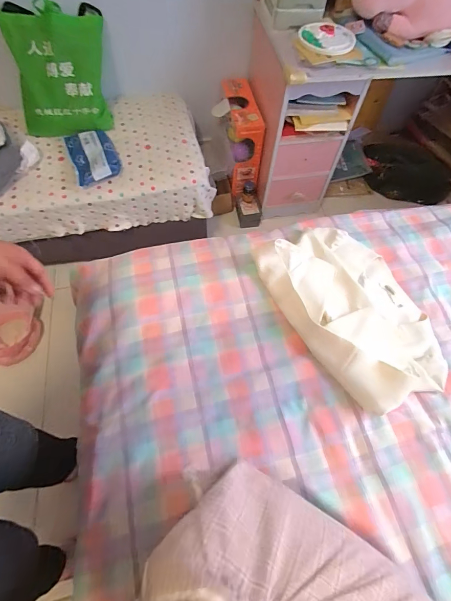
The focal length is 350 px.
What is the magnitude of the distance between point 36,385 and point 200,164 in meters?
0.96

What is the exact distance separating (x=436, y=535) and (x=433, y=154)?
1.43 m

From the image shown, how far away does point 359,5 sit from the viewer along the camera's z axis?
34.99 inches

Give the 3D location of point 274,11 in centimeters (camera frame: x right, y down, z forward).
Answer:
(15.1, -87.6, 91.6)

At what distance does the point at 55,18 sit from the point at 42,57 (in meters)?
0.12

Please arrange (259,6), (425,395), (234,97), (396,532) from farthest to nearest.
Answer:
1. (234,97)
2. (259,6)
3. (425,395)
4. (396,532)

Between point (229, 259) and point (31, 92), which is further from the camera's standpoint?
point (31, 92)

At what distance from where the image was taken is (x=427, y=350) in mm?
798

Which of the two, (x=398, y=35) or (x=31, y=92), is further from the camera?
(x=31, y=92)

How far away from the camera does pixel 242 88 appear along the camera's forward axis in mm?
1268

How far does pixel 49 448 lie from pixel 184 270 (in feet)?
1.79

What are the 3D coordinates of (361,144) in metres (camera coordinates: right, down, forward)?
(0.699, -0.809, 1.652)

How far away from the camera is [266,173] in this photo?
1343 millimetres

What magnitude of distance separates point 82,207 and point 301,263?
2.380 ft

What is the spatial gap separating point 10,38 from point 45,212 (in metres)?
0.60

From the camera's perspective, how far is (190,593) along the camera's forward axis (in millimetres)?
406

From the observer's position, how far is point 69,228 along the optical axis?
1.15 m

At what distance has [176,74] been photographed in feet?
4.62

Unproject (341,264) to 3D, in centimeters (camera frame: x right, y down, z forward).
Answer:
(29.9, -10.2, 87.4)

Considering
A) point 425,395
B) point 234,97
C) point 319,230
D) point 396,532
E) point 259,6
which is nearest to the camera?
point 396,532

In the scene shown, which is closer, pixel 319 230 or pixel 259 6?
pixel 319 230

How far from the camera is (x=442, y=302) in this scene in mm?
850

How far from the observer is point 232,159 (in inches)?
51.93
